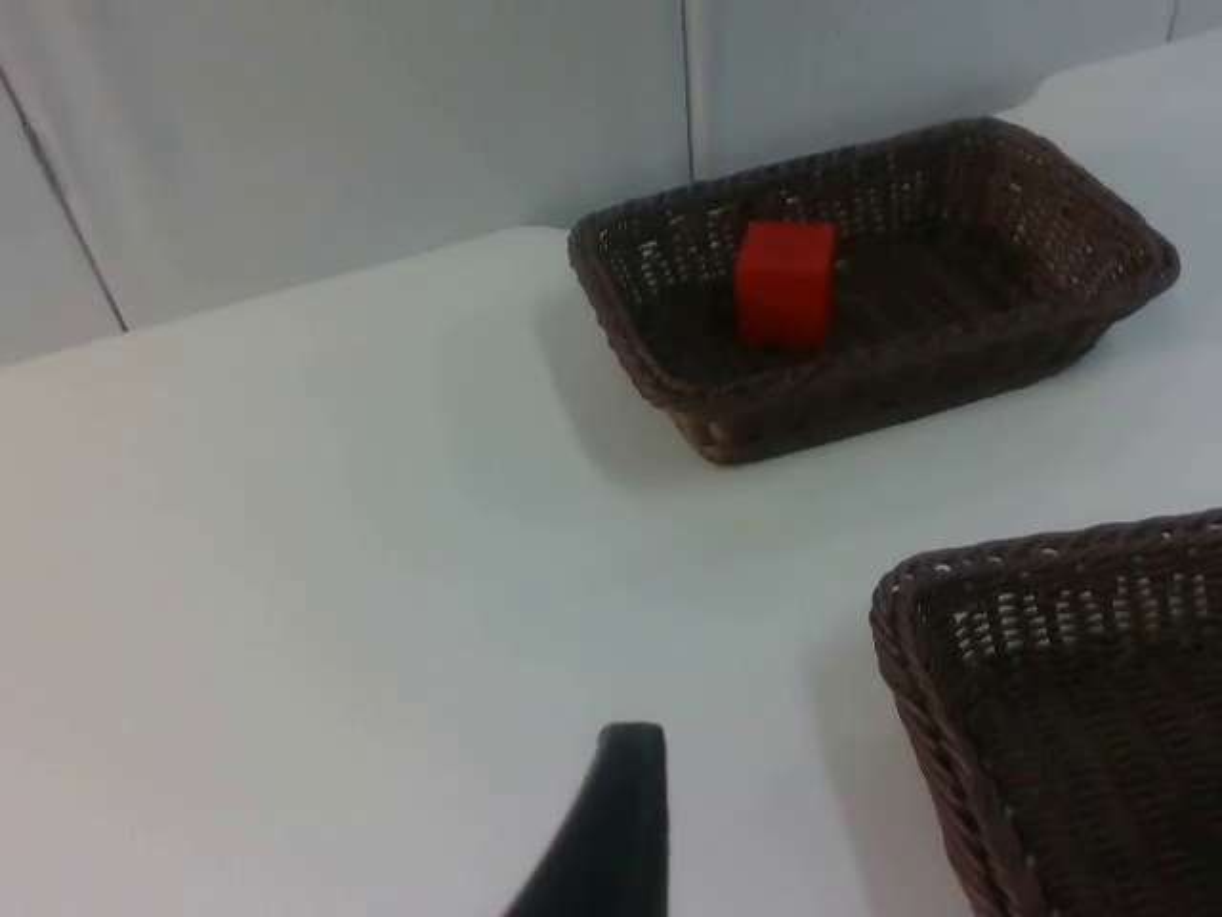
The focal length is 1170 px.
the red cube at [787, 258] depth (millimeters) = 631
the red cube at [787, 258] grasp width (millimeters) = 51
